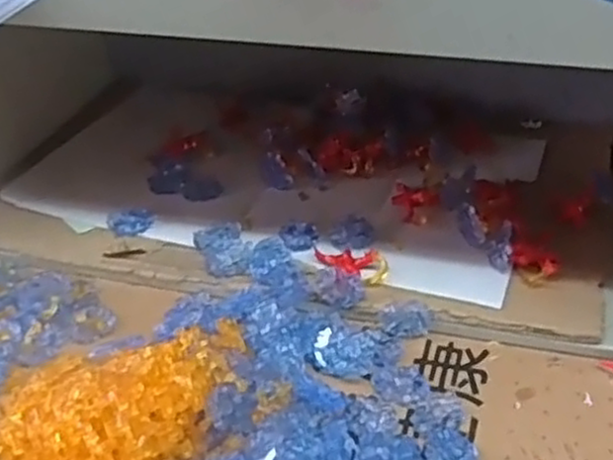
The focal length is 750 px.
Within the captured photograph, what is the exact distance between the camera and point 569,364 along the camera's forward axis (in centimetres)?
50.3

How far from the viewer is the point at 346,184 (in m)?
0.661

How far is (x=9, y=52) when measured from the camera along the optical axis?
0.727 m

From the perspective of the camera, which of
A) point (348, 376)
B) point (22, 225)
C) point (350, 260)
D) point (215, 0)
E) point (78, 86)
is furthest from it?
point (78, 86)

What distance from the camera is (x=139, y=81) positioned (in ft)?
2.834

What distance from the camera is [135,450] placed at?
0.446 m

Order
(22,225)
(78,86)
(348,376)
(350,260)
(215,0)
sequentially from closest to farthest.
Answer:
(215,0) → (348,376) → (350,260) → (22,225) → (78,86)

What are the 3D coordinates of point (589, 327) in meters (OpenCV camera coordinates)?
(0.196, 0.067, 0.508)

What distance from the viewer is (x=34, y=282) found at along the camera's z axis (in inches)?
22.72

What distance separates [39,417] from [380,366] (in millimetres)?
219

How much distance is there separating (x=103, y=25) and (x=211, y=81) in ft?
1.201

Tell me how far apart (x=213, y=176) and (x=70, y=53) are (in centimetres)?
23.6

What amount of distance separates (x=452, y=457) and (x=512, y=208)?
0.738ft

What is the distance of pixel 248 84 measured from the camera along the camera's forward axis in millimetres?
804

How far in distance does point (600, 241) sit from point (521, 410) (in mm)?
169

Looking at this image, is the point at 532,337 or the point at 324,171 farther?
the point at 324,171

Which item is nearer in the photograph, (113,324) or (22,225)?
(113,324)

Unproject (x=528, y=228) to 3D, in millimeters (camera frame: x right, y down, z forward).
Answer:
(176, -2, 578)

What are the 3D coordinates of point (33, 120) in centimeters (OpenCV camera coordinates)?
(-26.7, -11.0, 74.9)

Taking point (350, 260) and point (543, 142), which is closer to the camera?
point (350, 260)

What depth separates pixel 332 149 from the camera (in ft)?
2.193

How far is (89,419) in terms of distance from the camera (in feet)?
1.511

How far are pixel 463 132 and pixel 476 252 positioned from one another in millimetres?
173
